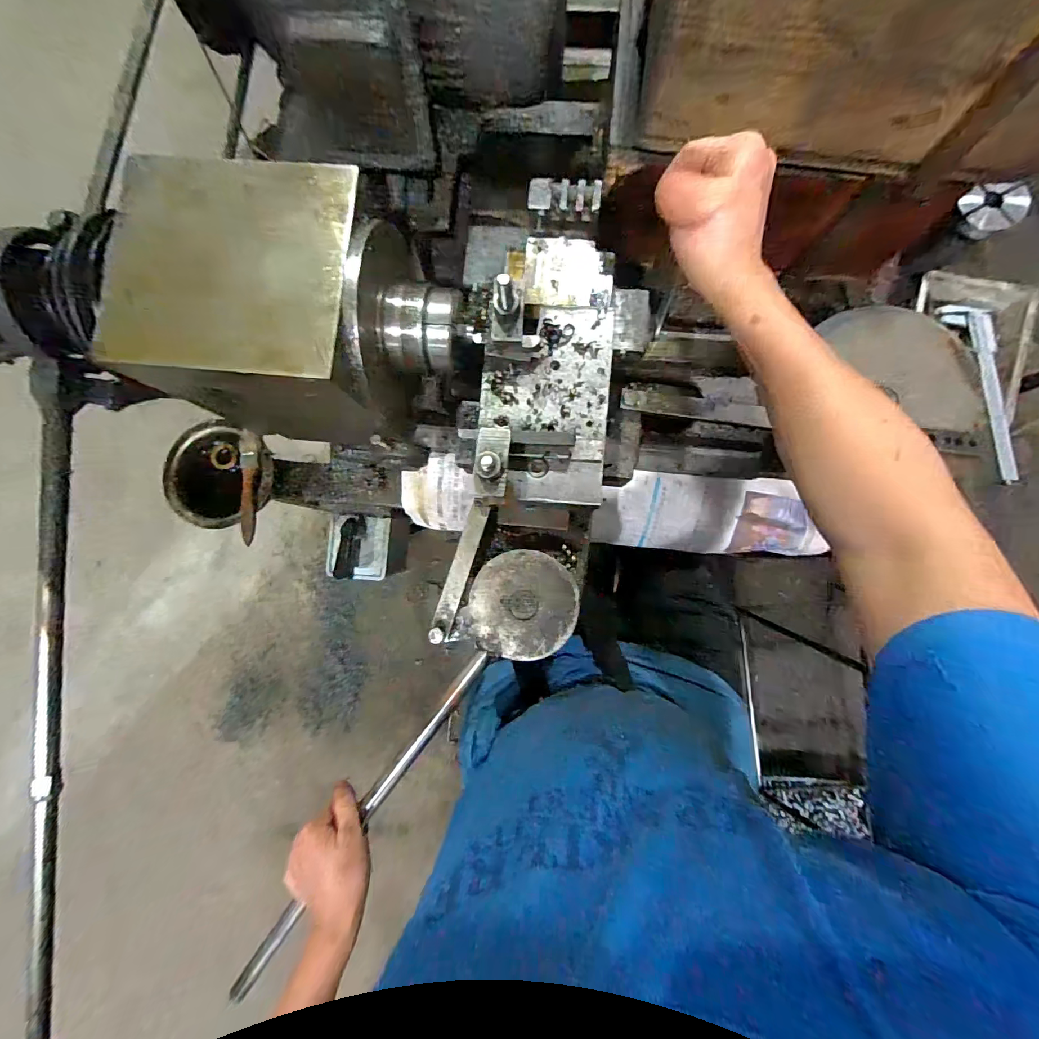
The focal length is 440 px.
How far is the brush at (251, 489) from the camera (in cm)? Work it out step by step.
Edge pixels: (250, 432), (247, 546)
Physical size across the line of sight ≈ 13.8 cm
Apparent size = sqrt((250 - 247)^2 + (546 - 432)^2) = 114 px
Distance from the camera = focal length * physical size / apparent size = 440 * 13.8 / 114 = 53.3 cm
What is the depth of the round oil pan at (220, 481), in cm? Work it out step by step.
Edge pixels: (162, 474), (274, 474)
Physical size across the line of sight ≈ 14.1 cm
Apparent size = 274 - 162 = 112 px
Distance from the camera = focal length * physical size / apparent size = 440 * 14.1 / 112 = 55.4 cm
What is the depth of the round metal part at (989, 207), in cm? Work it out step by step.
Edge pixels: (956, 207), (1031, 207)
Physical size across the line of sight ≈ 8.3 cm
Apparent size = 1031 - 956 = 75 px
Distance from the camera = focal length * physical size / apparent size = 440 * 8.3 / 75 = 48.7 cm
